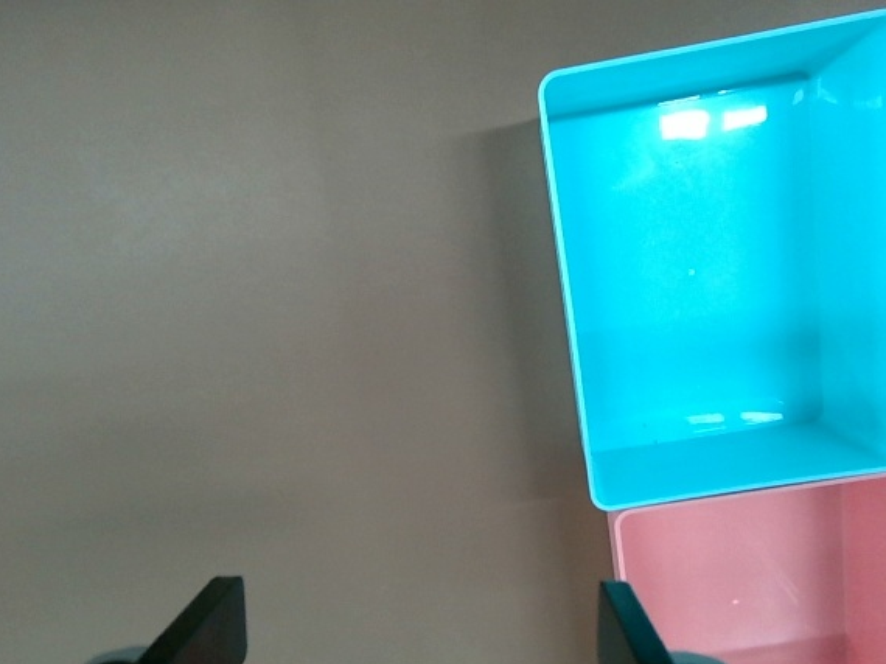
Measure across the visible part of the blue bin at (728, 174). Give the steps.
Physical span ≈ 31.7 cm
Edges: (718, 41), (777, 484)
Span in the image = √((777 − 718)² + (484 − 41)²) = 447 px
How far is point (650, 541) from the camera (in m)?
0.57
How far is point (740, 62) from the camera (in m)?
0.43
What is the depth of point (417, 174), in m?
0.51
